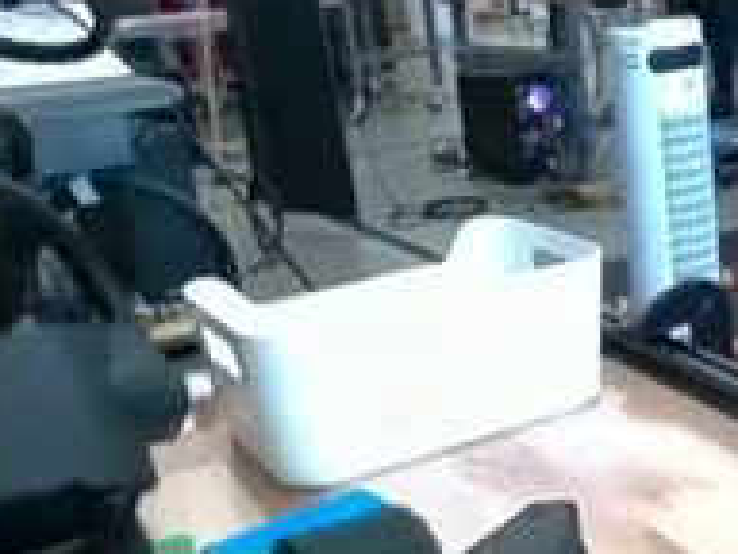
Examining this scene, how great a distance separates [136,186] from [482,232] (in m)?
0.535

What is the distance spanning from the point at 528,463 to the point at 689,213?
170.6 centimetres

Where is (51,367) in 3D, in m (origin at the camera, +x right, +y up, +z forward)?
(-0.058, -0.018, 0.259)

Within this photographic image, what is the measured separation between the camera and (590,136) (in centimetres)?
525.3

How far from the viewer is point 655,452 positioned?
1.984ft

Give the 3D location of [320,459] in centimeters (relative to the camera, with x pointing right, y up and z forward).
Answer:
(-2.0, -8.8, 62.0)

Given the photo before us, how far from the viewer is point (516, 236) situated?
2.486 ft

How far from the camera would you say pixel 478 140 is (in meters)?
5.335

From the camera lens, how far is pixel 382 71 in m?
5.483

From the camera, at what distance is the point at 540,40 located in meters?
5.334

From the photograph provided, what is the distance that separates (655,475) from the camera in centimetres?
57.9

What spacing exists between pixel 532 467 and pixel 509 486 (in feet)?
0.071

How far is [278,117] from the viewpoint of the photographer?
9.334 feet

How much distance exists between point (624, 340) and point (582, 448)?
4.88 inches

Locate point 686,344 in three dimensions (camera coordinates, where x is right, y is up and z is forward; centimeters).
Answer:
(18.6, -3.9, 71.9)

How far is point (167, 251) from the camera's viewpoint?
1353mm

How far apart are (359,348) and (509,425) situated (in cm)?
10.0
